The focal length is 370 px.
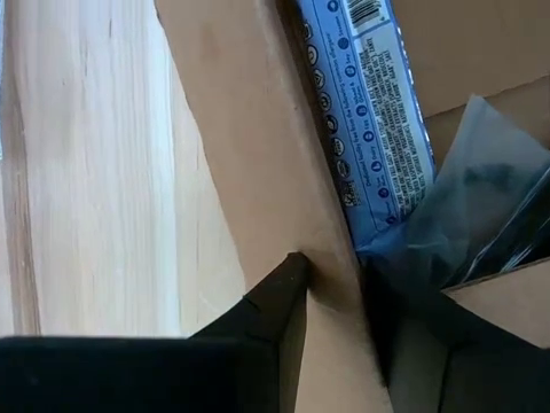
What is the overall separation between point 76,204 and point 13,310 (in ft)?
0.206

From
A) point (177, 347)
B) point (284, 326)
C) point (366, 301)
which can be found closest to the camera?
point (177, 347)

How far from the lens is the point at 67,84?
17.1 centimetres

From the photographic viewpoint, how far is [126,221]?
0.577 ft

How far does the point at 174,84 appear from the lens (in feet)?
0.549

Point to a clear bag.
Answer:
(471,182)

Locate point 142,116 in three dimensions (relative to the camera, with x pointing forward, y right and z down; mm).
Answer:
(169, -58, -40)

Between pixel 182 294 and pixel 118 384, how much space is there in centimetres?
14.5

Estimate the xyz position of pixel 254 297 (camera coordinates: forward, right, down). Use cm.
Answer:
(7.7, -0.4, 1.9)

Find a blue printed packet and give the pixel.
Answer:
(374, 126)

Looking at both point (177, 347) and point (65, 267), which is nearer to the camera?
point (177, 347)

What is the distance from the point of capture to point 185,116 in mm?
168

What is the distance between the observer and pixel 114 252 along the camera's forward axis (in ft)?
0.585

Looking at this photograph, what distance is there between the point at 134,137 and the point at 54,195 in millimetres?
47

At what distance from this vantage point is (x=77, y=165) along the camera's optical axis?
0.574ft

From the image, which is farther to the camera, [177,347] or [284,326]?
[284,326]

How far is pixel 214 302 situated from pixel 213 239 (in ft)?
0.100

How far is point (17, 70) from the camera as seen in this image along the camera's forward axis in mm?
173

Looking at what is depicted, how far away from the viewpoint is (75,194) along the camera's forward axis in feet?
0.580
